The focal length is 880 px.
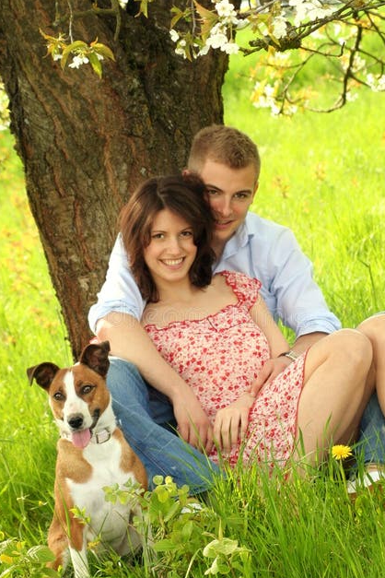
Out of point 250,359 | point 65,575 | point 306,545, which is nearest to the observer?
point 306,545

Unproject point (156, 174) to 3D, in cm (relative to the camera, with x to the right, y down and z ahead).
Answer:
(-17, -52, 404)

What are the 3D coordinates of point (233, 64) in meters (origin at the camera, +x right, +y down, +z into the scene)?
(0.72, -3.93, 15.49)

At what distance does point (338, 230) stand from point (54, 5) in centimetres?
332

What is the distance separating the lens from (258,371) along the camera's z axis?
347cm

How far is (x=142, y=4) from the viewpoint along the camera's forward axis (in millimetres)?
2878

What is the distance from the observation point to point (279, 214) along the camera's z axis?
25.6 ft

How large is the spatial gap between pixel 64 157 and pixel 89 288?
0.62m

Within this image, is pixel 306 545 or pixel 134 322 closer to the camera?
pixel 306 545

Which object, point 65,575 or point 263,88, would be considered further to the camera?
point 263,88

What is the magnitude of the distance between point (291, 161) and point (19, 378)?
4926mm

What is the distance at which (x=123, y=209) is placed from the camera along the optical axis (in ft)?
11.7

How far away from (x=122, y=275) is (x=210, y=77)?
3.82ft

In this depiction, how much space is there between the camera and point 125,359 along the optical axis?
3.36 m

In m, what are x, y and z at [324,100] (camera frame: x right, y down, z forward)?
(1.88, -2.68, 12.50)

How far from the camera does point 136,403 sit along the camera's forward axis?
321 cm

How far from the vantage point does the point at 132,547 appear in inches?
117

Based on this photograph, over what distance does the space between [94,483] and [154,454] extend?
341 mm

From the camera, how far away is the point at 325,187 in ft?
26.7

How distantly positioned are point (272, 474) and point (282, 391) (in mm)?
351

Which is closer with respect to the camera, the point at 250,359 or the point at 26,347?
the point at 250,359

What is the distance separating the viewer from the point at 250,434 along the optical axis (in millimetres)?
3187

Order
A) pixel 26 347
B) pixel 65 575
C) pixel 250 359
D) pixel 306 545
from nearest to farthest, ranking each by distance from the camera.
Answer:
1. pixel 306 545
2. pixel 65 575
3. pixel 250 359
4. pixel 26 347
